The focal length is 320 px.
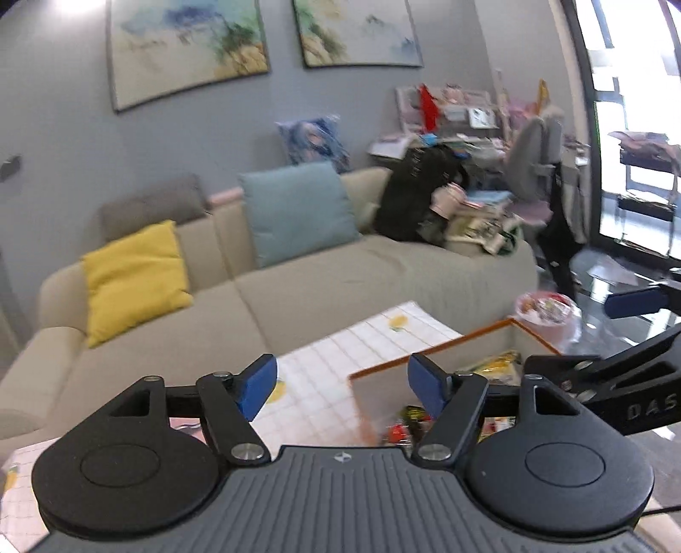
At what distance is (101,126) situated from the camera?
101.8 cm

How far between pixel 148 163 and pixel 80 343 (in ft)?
2.796

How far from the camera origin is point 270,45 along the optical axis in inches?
48.48

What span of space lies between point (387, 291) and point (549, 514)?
0.854 meters

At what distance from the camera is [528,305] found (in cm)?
97.1

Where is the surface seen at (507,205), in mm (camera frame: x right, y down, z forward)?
(658, -311, 1111)

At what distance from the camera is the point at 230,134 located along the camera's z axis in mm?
1322

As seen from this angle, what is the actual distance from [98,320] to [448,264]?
123.0 centimetres

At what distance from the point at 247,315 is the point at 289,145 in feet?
2.930

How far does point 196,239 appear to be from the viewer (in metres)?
1.221

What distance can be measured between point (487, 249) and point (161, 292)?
1.143 metres

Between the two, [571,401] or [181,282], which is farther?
[181,282]

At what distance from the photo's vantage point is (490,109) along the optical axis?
163.0 cm

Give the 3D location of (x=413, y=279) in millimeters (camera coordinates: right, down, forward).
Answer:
(212, -13, 924)

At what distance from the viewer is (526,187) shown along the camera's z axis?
1.144 meters

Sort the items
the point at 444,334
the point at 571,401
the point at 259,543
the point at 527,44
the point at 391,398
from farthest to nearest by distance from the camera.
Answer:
the point at 527,44, the point at 444,334, the point at 391,398, the point at 571,401, the point at 259,543

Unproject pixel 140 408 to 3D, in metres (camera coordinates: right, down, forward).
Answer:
(-0.060, 0.037, 0.075)

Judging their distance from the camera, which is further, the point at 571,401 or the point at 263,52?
the point at 263,52

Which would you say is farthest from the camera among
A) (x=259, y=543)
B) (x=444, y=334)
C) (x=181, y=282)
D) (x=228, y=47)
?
(x=228, y=47)

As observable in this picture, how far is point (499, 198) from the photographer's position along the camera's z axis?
1.087m

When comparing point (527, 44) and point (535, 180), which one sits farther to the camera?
point (527, 44)

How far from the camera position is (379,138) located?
163.9 cm

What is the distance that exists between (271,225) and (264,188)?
168mm
